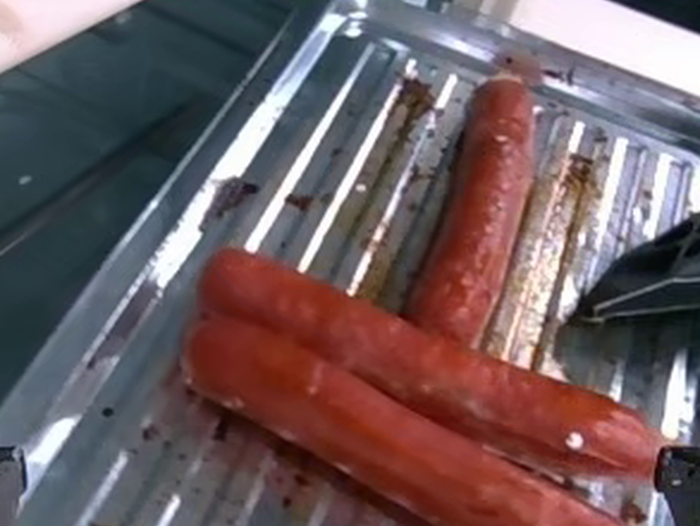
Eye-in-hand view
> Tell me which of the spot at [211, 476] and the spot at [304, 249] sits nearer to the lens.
the spot at [211, 476]
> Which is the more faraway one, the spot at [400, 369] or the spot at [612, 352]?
the spot at [612, 352]
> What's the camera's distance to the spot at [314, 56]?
11.5 inches
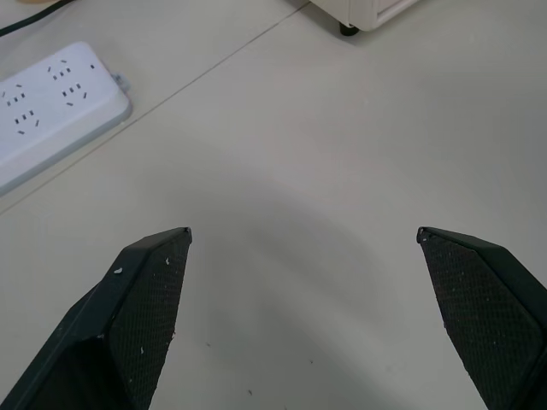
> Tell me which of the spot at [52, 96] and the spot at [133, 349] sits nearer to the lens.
the spot at [133, 349]
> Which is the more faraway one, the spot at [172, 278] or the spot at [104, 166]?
the spot at [104, 166]
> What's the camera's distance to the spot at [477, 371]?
2.9 inches
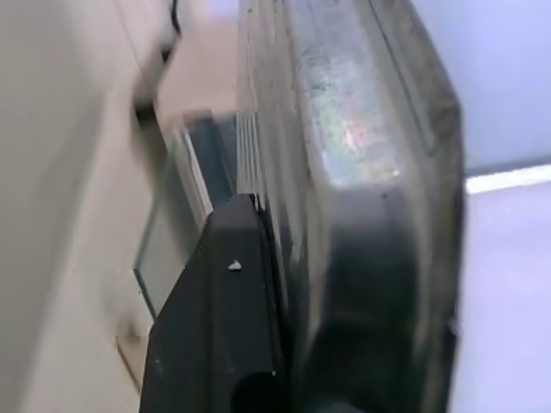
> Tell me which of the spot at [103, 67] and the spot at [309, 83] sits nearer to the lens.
the spot at [309, 83]
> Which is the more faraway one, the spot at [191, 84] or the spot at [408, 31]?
the spot at [191, 84]
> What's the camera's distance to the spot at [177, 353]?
2.6 inches
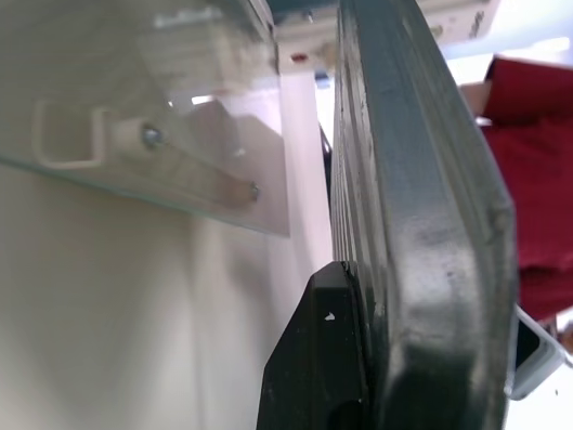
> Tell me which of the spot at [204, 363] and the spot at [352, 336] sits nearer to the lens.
the spot at [352, 336]
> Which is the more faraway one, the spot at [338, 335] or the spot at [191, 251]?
the spot at [191, 251]
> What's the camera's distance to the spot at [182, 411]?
7.7 inches
